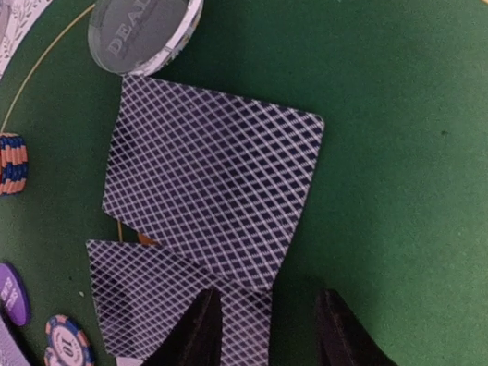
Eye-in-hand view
**Figure out whether the purple disc lies left or right of the hand.
A) left
B) right**
A)

**From where this photo was taken, how far away is the purple disc?
A) 0.225 m
B) 0.150 m
C) 0.336 m**
B)

**Up or down, and how much, to bring the fingers in line with the purple disc in the wrist camera picture?
A) 0.066 m down
B) 0.066 m up**
A)

